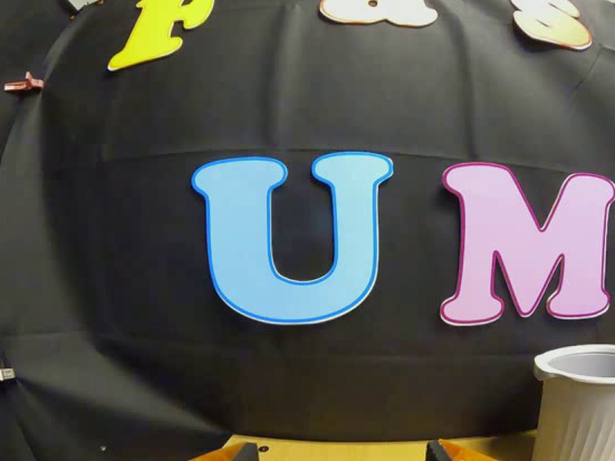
What's the camera's distance to pixel (521, 152), in mm? Number only. 508
What's the camera's distance to the white ribbed bin at pixel (597, 418), in mm? Number only. 302
What's the camera's distance to pixel (141, 438), in mm? Number only. 573
What's the camera's distance to pixel (175, 83), in mm? Number only. 601
What's the camera's distance to pixel (49, 306), in mm? Number only. 575
What's the camera's distance to pixel (405, 98), in mm? Number only. 541
How far does the camera sit from pixel (593, 133), in mm? Number only. 486
What's the z-distance of pixel (126, 236) from the camera, in mm? Number only. 601
